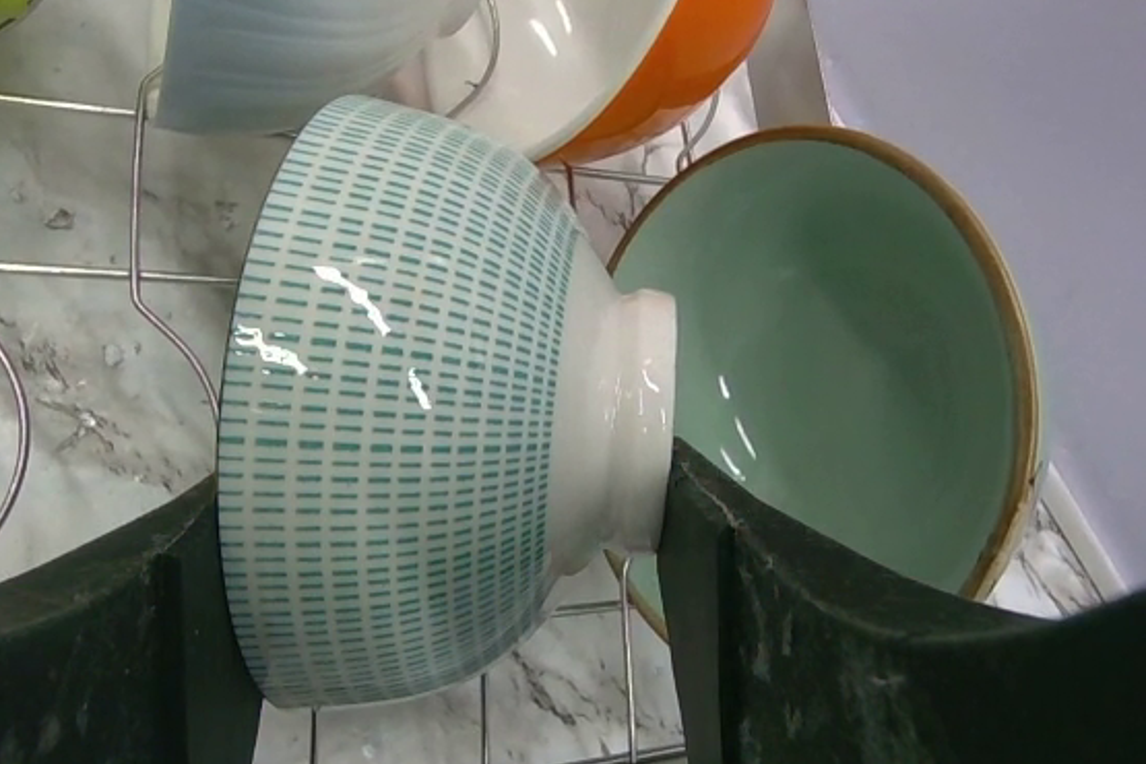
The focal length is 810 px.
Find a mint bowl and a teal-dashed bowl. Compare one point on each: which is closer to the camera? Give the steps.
Mint bowl: pixel (837, 368), depth ≈ 19.3 cm
Teal-dashed bowl: pixel (405, 409), depth ≈ 10.4 cm
Depths: 10.4 < 19.3
Closer: teal-dashed bowl
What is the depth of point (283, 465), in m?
0.101
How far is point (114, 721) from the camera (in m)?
0.075
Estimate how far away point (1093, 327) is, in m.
0.323
